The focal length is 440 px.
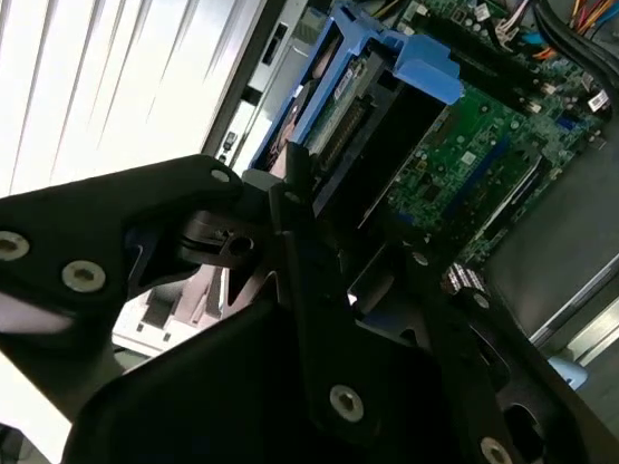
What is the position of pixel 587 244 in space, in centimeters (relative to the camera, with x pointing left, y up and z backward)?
(-25.5, -1.2, -40.9)

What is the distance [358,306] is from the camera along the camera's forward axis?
0.126m

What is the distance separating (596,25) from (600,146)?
137 mm

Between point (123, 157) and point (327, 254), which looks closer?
point (327, 254)

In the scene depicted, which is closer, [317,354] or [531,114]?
[317,354]

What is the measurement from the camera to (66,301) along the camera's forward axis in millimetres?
63

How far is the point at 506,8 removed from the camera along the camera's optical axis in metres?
0.392

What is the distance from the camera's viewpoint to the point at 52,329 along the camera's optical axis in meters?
0.064

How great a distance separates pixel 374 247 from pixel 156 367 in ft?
0.268

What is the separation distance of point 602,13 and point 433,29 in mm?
133

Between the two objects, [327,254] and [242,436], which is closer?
[242,436]

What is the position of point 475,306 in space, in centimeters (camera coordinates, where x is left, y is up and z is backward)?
(-4.3, -1.9, -11.5)

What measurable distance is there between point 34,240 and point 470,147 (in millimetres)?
463

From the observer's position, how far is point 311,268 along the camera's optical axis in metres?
0.089

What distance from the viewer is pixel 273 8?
10.19 inches

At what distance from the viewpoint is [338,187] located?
13.2 cm

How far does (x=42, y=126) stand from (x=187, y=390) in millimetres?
502

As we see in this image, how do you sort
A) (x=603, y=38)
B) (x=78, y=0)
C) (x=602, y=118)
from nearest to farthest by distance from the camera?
1. (x=603, y=38)
2. (x=78, y=0)
3. (x=602, y=118)

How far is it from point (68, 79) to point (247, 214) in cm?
43.1

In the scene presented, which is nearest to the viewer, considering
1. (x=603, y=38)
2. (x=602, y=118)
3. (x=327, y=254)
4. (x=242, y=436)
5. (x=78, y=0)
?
(x=242, y=436)

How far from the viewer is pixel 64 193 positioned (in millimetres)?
80

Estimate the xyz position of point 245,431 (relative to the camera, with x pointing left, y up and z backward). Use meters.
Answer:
(0.009, -0.028, -0.063)

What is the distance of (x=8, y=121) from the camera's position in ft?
1.507
